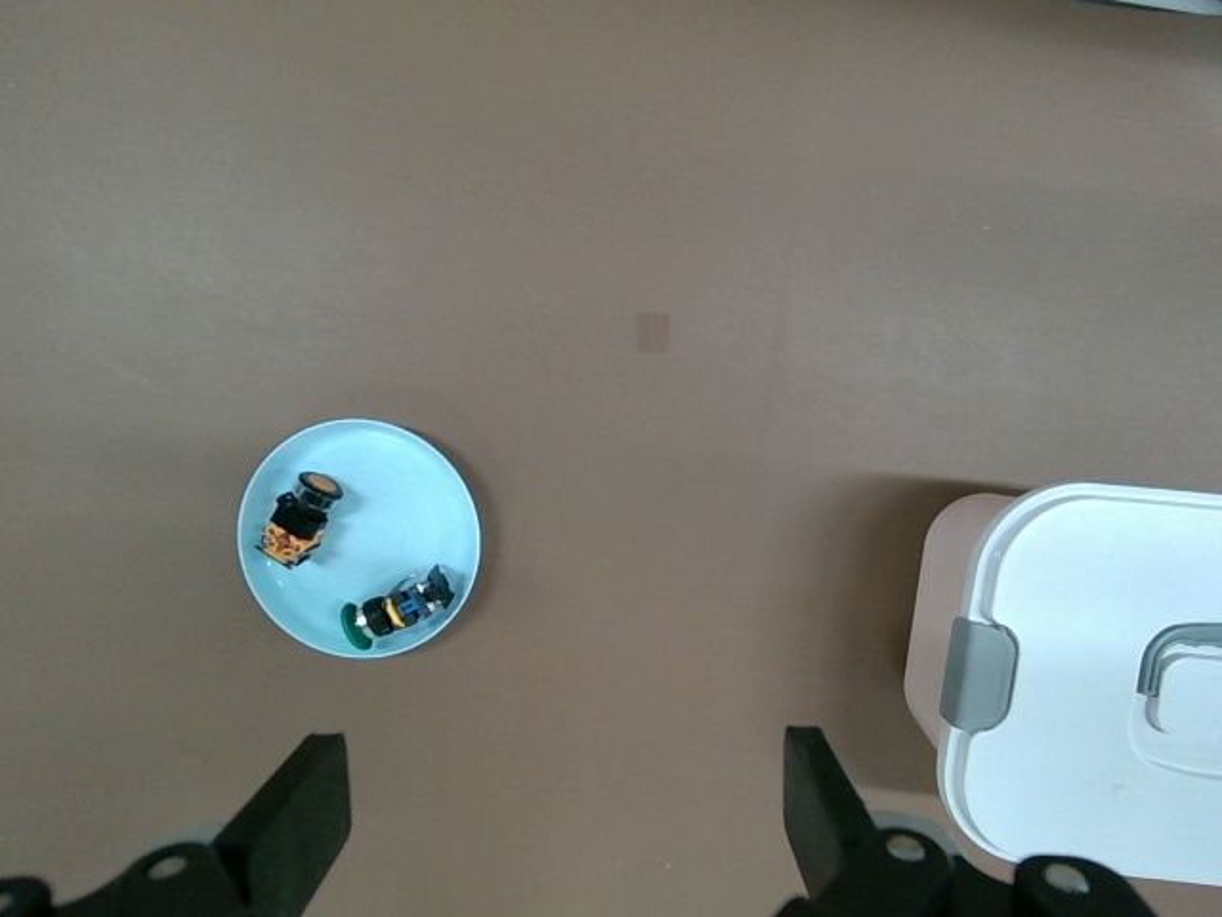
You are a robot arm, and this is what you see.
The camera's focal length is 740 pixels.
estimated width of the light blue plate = 19 centimeters
